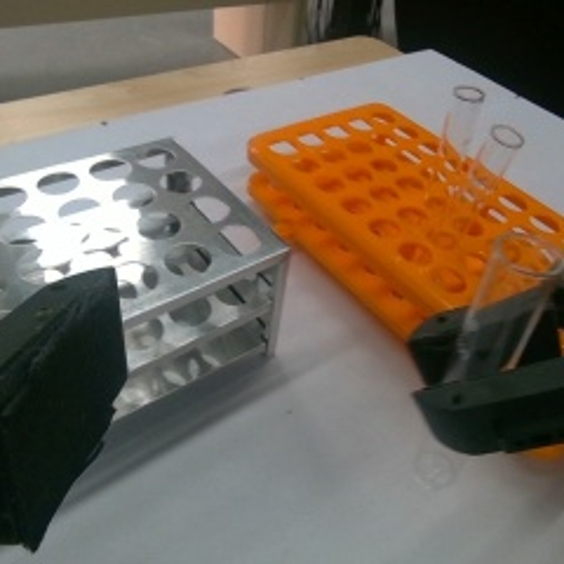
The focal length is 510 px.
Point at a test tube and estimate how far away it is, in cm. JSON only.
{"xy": [485, 334], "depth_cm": 12.7}
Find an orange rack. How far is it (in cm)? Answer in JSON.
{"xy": [346, 193], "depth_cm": 28.9}
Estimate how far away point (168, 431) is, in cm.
22.9
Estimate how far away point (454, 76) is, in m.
0.549
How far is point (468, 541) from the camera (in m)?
0.212
